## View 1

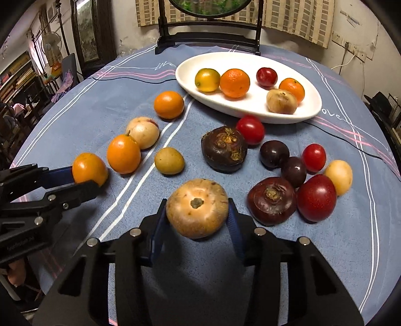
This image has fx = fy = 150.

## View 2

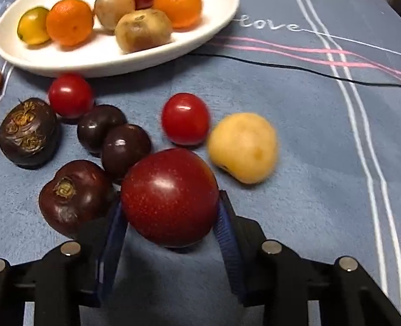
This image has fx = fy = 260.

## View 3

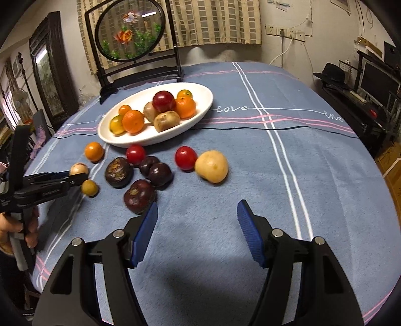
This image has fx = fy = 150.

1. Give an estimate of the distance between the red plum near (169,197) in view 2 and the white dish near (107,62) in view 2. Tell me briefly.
0.10 m or so.
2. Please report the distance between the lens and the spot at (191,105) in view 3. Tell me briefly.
Estimated at 0.27 m.
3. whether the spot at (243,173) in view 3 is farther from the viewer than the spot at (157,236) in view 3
Yes
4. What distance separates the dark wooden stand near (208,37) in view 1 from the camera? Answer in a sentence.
I'd say 0.40 m.
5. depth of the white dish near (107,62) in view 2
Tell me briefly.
0.15 m, roughly.
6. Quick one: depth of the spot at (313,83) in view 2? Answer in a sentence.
It's roughly 0.19 m from the lens.
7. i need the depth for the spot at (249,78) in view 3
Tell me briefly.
About 0.41 m.
